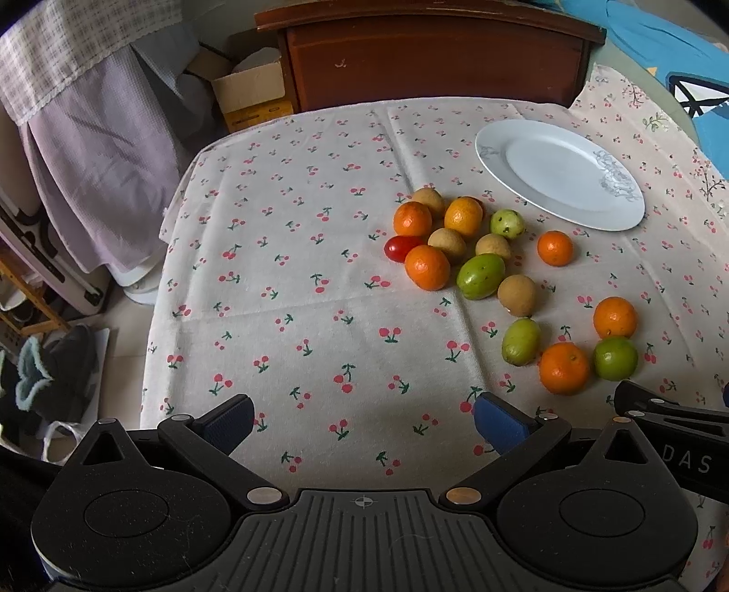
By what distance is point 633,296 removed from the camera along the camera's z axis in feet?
0.704

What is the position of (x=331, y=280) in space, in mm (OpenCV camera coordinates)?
(-25, -25, 245)

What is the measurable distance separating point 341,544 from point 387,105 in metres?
0.477

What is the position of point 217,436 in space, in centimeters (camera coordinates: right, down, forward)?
(-5.2, 4.2, 10.5)

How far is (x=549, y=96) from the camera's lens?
0.393 meters

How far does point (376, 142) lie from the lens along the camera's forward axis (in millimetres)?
351

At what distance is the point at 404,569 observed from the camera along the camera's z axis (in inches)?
1.64

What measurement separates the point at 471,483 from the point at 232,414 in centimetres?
9.0

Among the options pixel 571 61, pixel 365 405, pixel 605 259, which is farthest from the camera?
pixel 571 61

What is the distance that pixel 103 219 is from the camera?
1.453 feet

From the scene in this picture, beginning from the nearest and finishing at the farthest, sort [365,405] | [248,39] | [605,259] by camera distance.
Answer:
[365,405] → [605,259] → [248,39]

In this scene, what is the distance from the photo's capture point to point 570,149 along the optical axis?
0.327 m

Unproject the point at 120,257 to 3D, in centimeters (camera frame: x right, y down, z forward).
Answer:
(-44.7, -10.5, 49.7)

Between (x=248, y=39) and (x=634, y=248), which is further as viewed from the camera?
(x=248, y=39)

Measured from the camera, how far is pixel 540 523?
48 mm

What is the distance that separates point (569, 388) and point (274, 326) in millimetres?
193

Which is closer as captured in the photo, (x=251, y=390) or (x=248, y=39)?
(x=251, y=390)

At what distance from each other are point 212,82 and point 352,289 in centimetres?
49.2

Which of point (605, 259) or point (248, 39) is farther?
point (248, 39)

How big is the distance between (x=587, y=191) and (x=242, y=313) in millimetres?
350

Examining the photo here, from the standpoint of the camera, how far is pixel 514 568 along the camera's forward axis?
3.9 centimetres

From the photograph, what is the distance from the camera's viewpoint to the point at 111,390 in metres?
0.555

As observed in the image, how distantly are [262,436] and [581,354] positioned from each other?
0.194 meters
